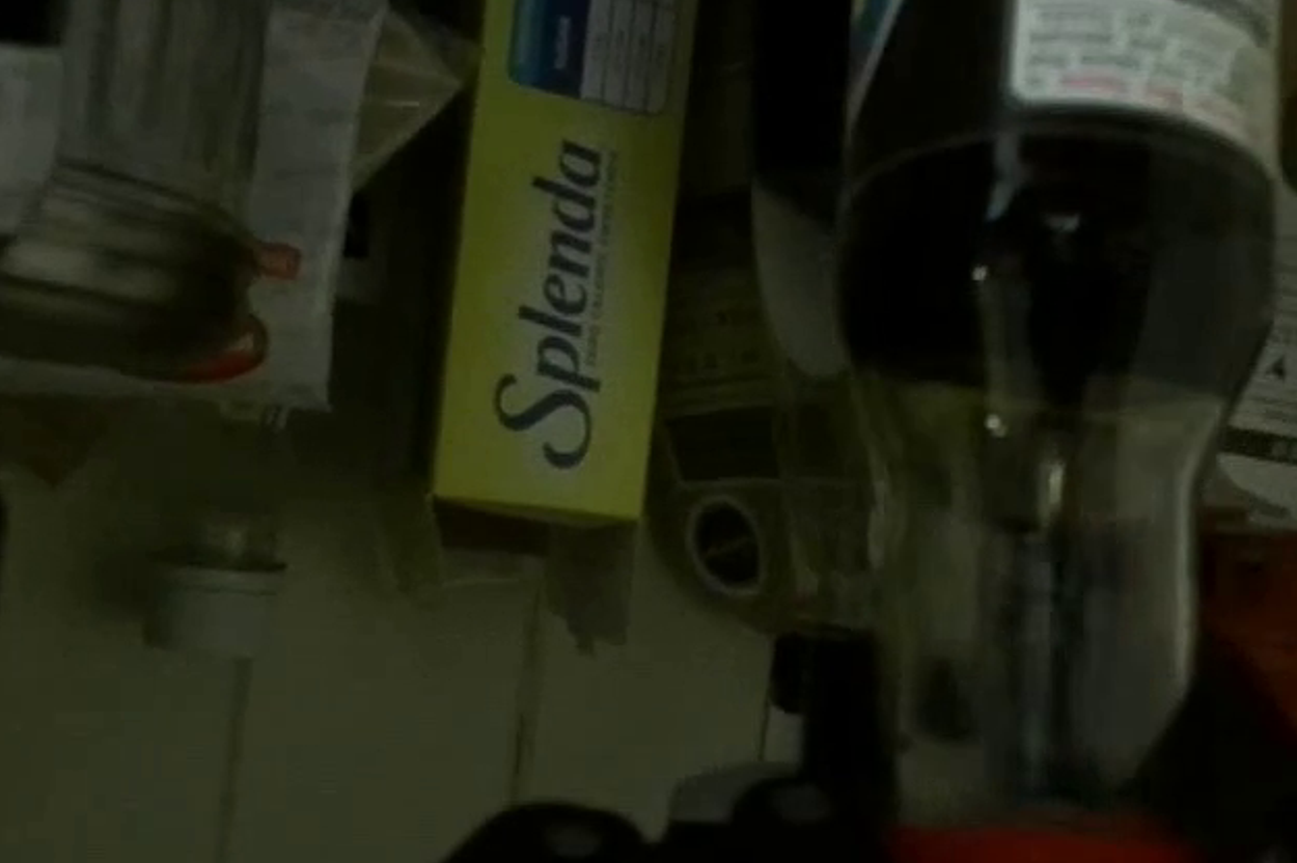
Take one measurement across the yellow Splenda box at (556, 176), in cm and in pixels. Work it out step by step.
Real size ≈ 4.7 cm
Edge pixels: (462, 166), (677, 191)
Size in the image = sqrt((677 - 462)^2 + (191 - 166)^2) = 216 px
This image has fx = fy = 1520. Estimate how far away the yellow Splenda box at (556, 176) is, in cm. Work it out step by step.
Distance = focal length * real size / size in the image = 1520 * 4.7 / 216 = 33.1 cm
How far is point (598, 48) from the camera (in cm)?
32.1
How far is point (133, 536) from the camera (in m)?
0.366
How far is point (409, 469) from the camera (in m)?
0.334
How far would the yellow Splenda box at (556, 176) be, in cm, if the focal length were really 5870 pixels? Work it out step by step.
Distance = focal length * real size / size in the image = 5870 * 4.7 / 216 = 127.7 cm
